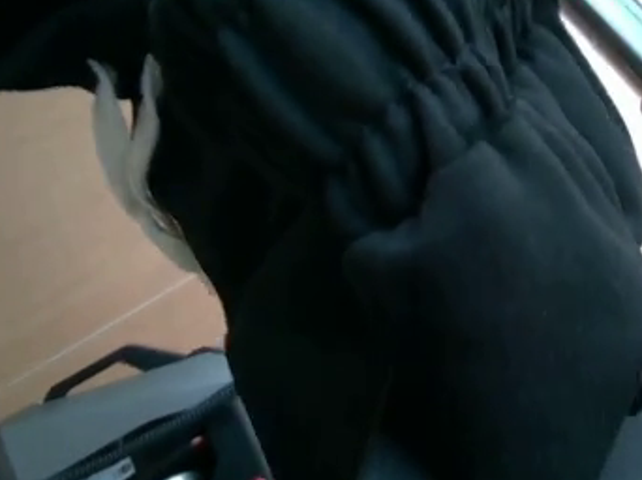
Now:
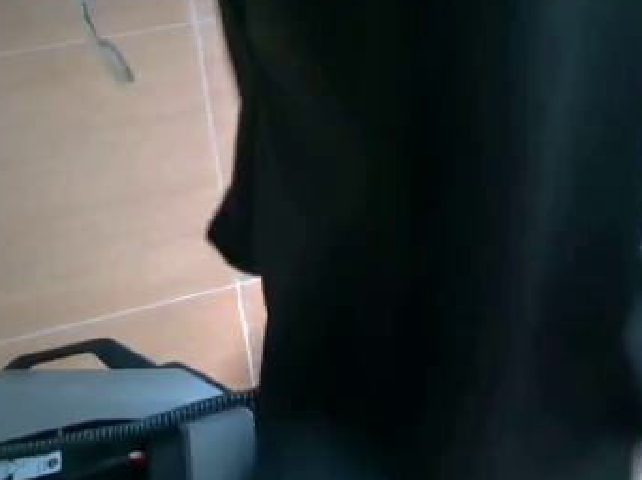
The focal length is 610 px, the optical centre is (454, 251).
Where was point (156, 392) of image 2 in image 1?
[196, 380]
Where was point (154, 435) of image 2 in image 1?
[208, 419]
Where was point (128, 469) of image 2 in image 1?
[195, 454]
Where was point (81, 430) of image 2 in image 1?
[140, 434]
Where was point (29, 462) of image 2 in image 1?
[103, 475]
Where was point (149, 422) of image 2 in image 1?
[199, 409]
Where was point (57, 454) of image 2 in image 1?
[127, 460]
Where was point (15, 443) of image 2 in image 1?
[84, 464]
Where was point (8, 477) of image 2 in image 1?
out of view
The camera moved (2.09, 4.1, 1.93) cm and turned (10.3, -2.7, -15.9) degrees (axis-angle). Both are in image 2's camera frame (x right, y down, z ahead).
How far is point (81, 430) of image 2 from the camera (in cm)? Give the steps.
In image 1: (140, 434)
Lens distortion: too large to triangulate
Depth by eye ≈ 81.9 cm
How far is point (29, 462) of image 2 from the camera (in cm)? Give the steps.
In image 1: (103, 475)
Lens distortion: too large to triangulate
Depth by eye ≈ 80.2 cm
